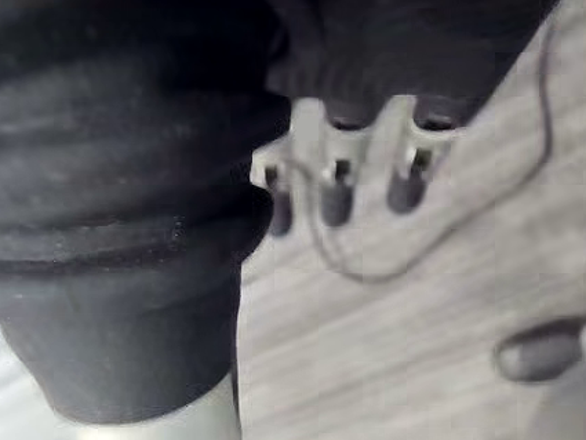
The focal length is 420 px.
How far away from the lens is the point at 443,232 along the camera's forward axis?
533 mm

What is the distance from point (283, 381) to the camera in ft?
1.964

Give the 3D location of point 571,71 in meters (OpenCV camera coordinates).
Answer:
(0.325, -0.172, 0.497)

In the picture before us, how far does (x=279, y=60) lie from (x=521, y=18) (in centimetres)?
4.8

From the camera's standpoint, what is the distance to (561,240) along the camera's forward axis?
0.477 meters

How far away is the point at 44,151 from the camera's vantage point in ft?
0.141

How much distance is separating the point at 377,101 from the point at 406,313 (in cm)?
47.4

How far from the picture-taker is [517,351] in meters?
0.484

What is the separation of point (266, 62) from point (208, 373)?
4.6 centimetres

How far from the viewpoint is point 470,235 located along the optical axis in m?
0.519

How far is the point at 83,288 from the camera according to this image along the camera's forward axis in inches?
2.00

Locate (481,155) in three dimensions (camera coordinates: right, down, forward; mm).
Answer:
(236, -80, 525)

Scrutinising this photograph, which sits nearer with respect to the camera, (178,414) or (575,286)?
(178,414)

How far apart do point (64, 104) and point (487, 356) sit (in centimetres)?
55.5

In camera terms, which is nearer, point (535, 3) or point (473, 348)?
point (535, 3)

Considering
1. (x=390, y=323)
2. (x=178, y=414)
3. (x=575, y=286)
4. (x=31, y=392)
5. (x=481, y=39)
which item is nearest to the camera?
(x=178, y=414)

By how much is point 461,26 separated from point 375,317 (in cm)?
51.3

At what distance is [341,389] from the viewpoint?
22.19 inches

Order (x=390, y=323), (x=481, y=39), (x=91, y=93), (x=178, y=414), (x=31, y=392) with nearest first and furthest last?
(x=91, y=93), (x=178, y=414), (x=481, y=39), (x=390, y=323), (x=31, y=392)

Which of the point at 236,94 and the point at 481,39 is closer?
the point at 236,94

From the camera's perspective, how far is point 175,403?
2.42 inches

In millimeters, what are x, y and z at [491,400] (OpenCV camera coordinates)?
(247, 224, 487)

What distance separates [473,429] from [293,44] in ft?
1.840
